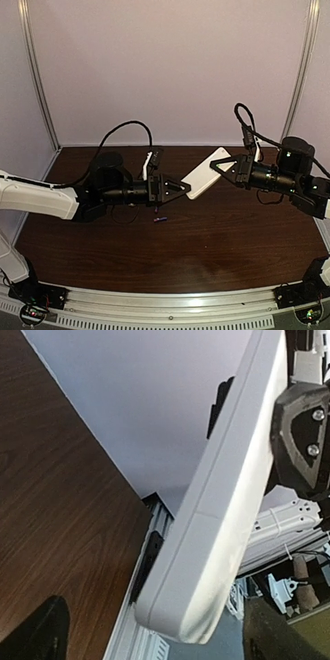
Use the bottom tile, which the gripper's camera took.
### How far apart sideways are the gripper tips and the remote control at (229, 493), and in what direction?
Right 2.1 cm.

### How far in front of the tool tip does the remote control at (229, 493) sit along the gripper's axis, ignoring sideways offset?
1.0 cm.

